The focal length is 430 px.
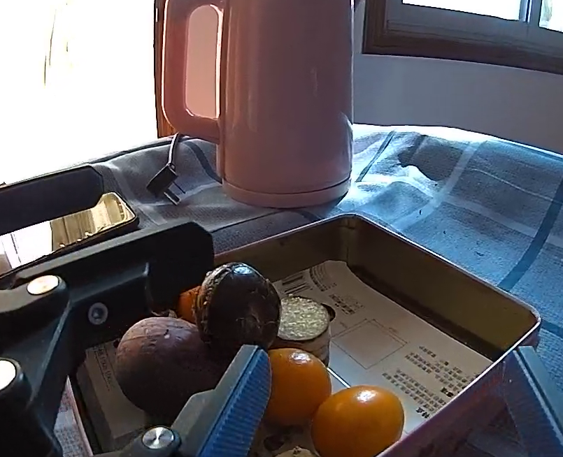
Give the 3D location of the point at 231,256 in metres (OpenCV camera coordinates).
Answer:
(-0.029, 0.016, 0.245)

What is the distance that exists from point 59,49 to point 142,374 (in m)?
1.154

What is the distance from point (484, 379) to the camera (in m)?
0.148

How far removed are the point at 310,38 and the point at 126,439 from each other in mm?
335

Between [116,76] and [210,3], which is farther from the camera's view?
[116,76]

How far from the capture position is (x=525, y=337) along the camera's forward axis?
163 millimetres

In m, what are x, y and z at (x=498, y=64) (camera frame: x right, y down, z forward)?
(0.655, -0.530, 1.155)

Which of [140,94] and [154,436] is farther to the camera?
[140,94]

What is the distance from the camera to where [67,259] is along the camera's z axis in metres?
0.092

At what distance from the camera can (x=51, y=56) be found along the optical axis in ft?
3.314

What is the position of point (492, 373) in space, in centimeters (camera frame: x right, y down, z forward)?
(8.3, 6.0, 15.1)

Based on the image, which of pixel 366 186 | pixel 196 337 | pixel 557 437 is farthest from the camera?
pixel 366 186

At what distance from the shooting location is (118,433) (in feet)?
0.604

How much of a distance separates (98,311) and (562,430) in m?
0.102

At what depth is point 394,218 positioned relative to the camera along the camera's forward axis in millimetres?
364

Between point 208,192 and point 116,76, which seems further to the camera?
point 116,76

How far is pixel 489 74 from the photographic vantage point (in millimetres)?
1168

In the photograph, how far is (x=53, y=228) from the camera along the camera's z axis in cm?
36.8

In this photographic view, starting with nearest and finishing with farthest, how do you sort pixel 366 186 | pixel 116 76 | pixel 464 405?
pixel 464 405 < pixel 366 186 < pixel 116 76

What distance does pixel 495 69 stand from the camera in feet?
3.807

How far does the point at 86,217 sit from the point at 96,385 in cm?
21.2

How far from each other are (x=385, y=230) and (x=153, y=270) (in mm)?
185

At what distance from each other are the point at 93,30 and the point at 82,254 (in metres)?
1.154
